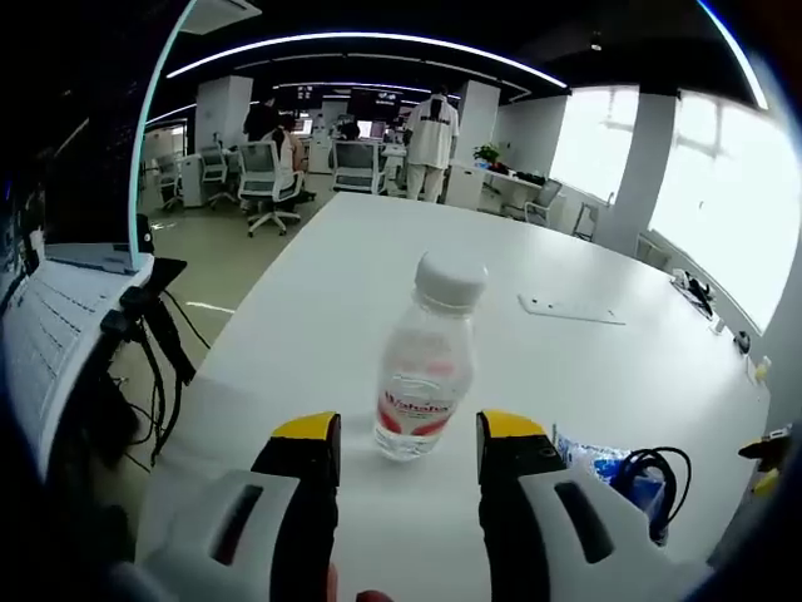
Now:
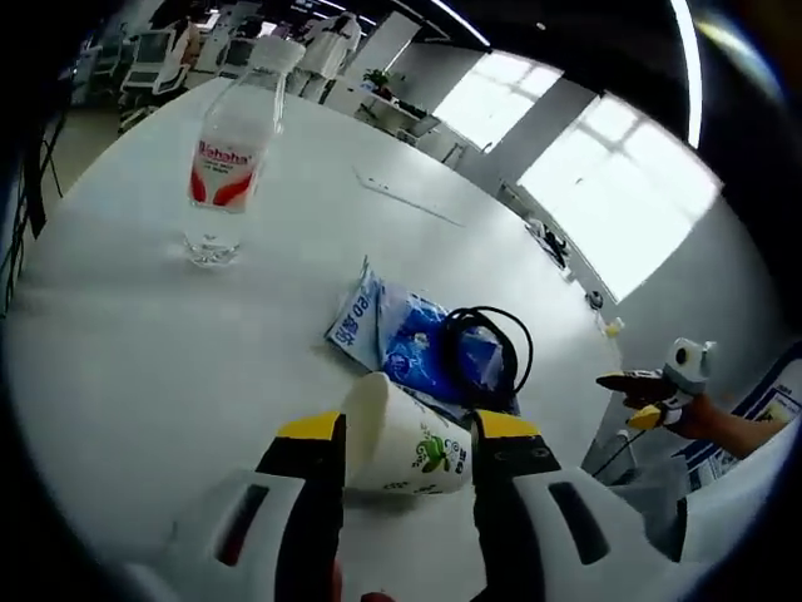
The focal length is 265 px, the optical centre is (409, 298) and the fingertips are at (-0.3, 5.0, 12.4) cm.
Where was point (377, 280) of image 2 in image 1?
[561, 444]
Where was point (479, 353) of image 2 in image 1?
[646, 495]
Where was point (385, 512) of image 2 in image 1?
out of view
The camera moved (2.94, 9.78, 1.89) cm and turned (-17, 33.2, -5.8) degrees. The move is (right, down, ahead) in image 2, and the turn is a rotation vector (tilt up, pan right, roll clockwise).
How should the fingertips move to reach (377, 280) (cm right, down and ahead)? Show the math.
Match in image 1: (561, 444)
Lens distortion: too large to triangulate
Estimated depth ≈ 26.1 cm
Right of the camera = (x - centre x) · depth / focal length = (377 - 409) · 26.1 / 265 = -3.2 cm
Down from the camera = (y - centre y) · depth / focal length = (280 - 298) · 26.1 / 265 = -1.8 cm
Offset = (right, down, depth) - fingertips = (-3.2, -1.8, 26.1) - (-0.3, 5.0, 12.4) = (-2.9, -6.8, 13.7) cm
Between the fingers? no
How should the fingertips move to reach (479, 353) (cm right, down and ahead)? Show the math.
Match in image 1: (646, 495)
Lens distortion: too large to triangulate
Estimated depth ≈ 26.2 cm
Right of the camera ≈ 7.2 cm
Down from the camera ≈ 5.6 cm
Offset = (right, down, depth) - fingertips = (7.2, 5.6, 26.2) - (-0.3, 5.0, 12.4) = (7.5, 0.6, 13.8) cm
Between the fingers? no
